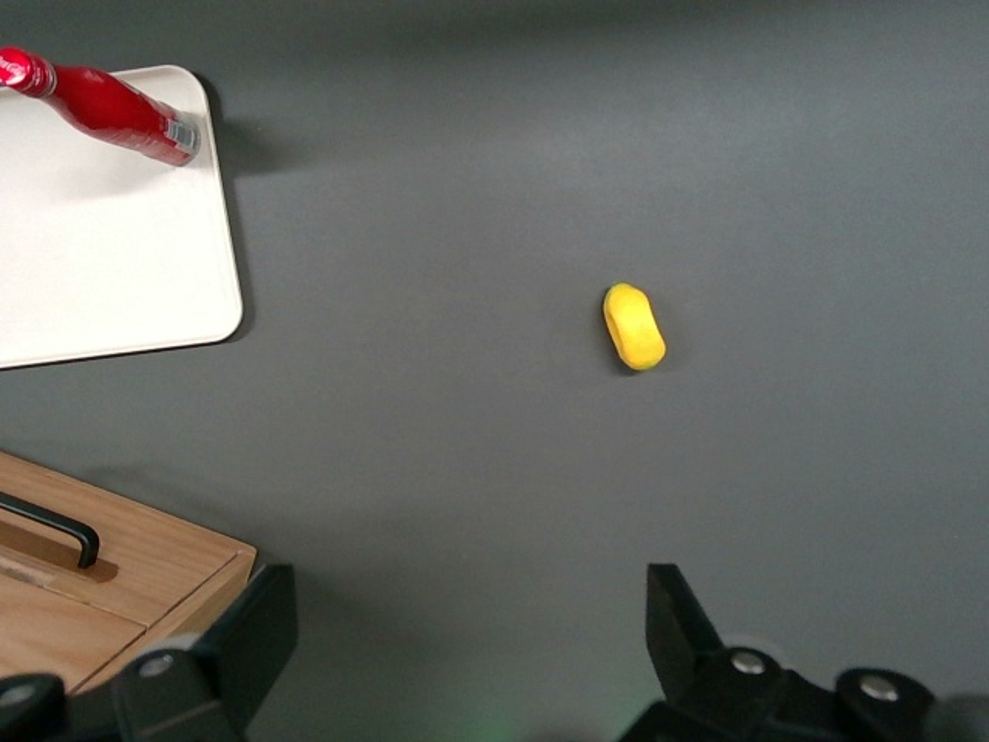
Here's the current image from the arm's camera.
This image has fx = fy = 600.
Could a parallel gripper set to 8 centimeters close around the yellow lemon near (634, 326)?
Yes.
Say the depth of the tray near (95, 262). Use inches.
23.3
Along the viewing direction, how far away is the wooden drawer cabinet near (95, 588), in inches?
19.3
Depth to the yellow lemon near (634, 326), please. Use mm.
546
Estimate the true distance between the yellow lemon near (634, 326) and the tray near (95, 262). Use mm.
535
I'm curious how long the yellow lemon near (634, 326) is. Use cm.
8.8
